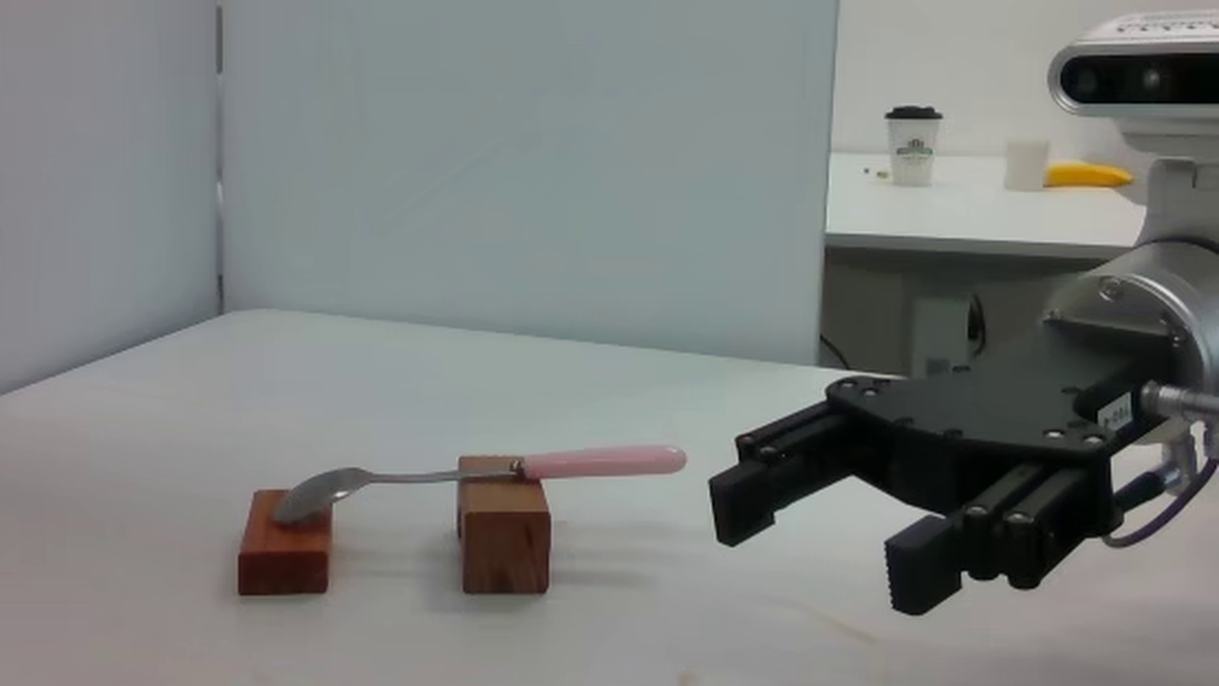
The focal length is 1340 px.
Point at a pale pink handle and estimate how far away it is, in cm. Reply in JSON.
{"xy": [618, 457], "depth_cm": 49.9}
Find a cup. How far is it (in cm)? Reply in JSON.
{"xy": [913, 126], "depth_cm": 234.8}
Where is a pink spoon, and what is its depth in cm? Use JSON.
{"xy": [320, 490], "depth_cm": 48.0}
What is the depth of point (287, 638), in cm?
42.6
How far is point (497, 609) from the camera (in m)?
0.451
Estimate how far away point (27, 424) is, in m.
0.648
